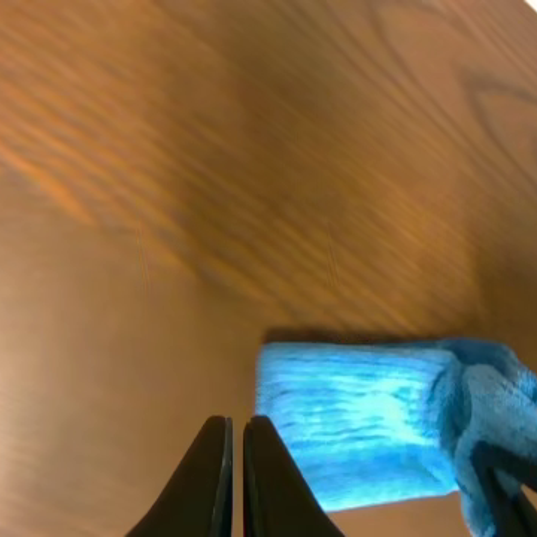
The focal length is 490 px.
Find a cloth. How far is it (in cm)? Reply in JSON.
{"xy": [366, 422], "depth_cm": 33.8}
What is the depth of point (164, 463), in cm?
30.6
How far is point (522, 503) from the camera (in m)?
0.26
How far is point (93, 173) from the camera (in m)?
0.29
